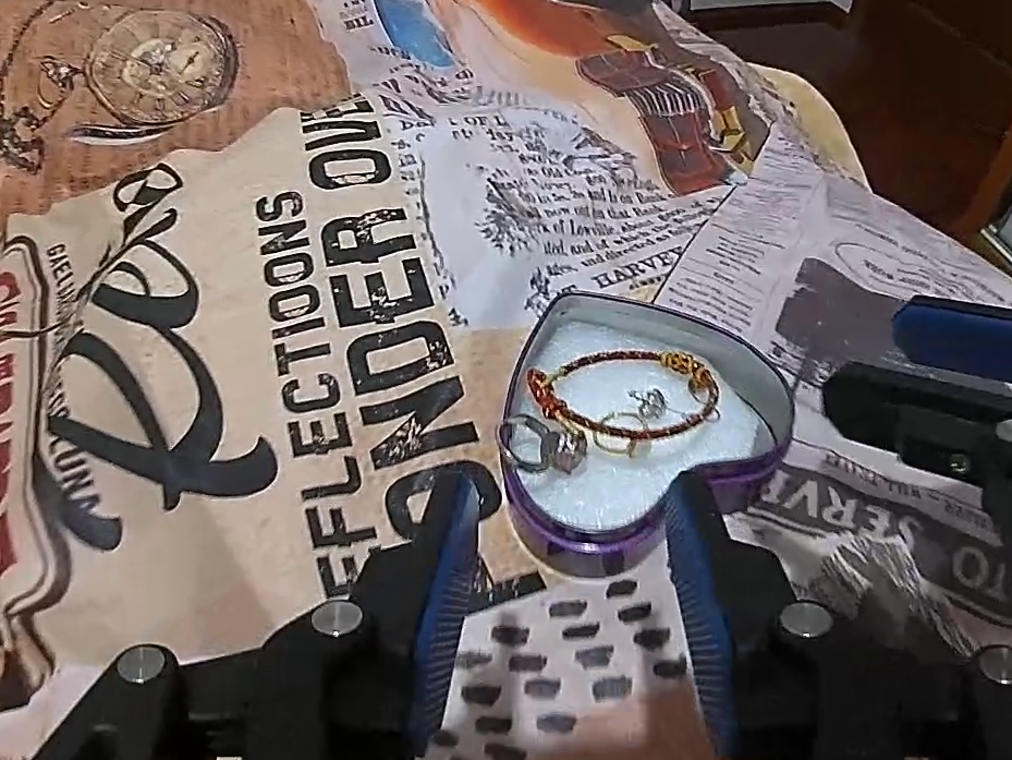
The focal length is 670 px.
- I'm about to grab the heart tin. How wide is it?
- That'd be about 92 millimetres.
- I'd like to know which is nearer the camera: the printed bedcover or the heart tin.
- The heart tin sits closer.
- Please report the distance between the lens and the printed cloth.
- Maybe 260 millimetres.
- Not the pixel distance, the real one: how far is the printed bedcover at (226, 277) from the heart tin at (748, 484)?
- Around 230 millimetres, point to point.
